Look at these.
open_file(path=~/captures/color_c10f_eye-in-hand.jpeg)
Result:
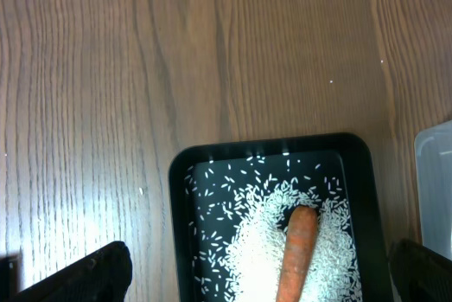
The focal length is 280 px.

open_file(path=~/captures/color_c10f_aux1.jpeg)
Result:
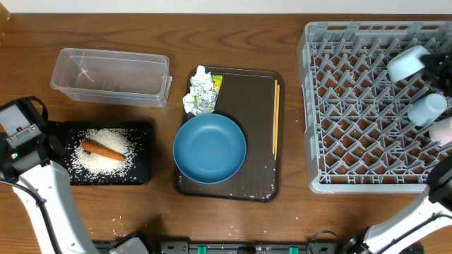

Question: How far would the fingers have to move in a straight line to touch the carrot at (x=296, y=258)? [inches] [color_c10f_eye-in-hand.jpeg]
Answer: 6.9 in

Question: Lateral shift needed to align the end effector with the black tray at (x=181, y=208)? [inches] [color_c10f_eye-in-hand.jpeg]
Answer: Left by 2.8 in

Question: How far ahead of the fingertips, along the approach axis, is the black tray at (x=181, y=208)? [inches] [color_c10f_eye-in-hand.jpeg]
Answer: 5.5 in

